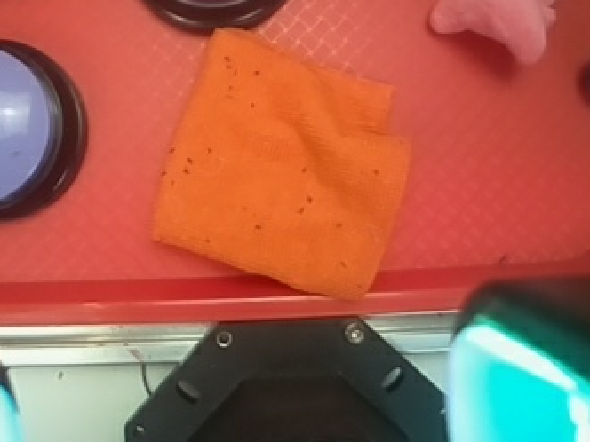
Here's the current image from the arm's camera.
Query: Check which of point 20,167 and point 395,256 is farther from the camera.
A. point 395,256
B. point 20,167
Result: A. point 395,256
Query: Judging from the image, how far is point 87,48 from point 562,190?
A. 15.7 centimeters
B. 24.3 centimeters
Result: B. 24.3 centimeters
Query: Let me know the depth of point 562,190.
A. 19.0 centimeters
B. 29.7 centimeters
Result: B. 29.7 centimeters
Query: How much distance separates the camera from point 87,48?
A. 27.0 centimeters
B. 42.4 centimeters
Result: A. 27.0 centimeters
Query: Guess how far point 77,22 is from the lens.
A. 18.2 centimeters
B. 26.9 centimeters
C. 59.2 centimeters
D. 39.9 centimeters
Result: B. 26.9 centimeters
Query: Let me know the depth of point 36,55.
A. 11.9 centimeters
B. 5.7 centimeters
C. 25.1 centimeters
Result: C. 25.1 centimeters
